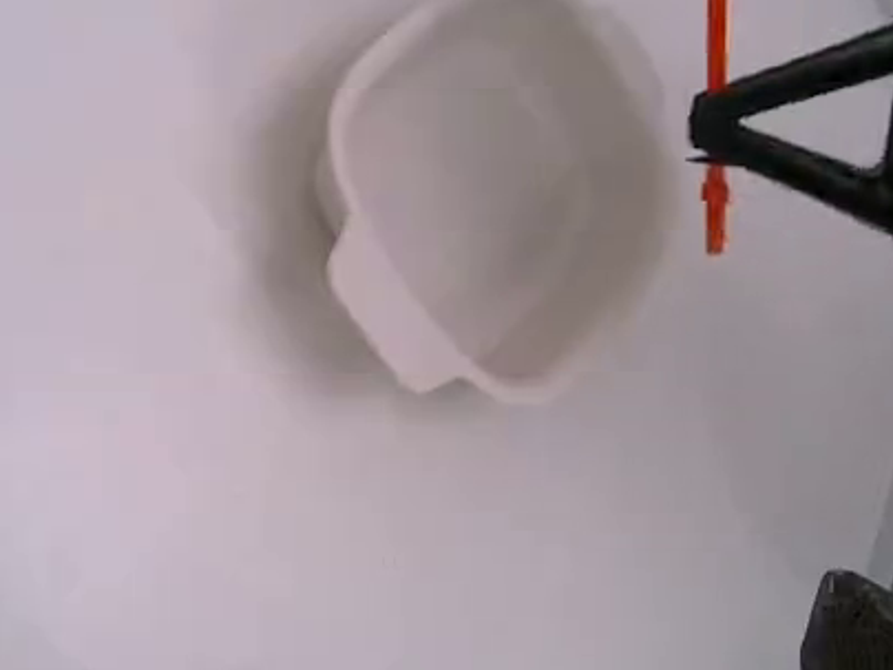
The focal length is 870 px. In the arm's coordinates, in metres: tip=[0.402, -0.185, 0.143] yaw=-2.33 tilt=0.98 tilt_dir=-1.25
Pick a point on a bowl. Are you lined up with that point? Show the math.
Bowl: at (489, 193)
Spot straight below the gripper: (14, 628)
Offset right in the image ≈ 0.175 m
Offset up in the image ≈ 0.182 m
Image right, in the arm's axes = (cos(yaw), sin(yaw)) = (cos(-2.33), sin(-2.33)) = (-0.688, -0.725)
Image up, in the arm's axes = (-sin(yaw), cos(yaw)) = (0.725, -0.688)
Move = offset right × image right + offset up × image up = 0.175 × (-0.688, -0.725) + 0.182 × (0.725, -0.688) = (0.012, -0.252) m
Goal = tip + move = (0.402, -0.185) + (0.012, -0.252) = (0.414, -0.437) m
Distance to move = √(0.012² + (-0.252)²) = 0.252 m
Lined up (within 0.02 m)? 0.252 ≥ 0.02, so no
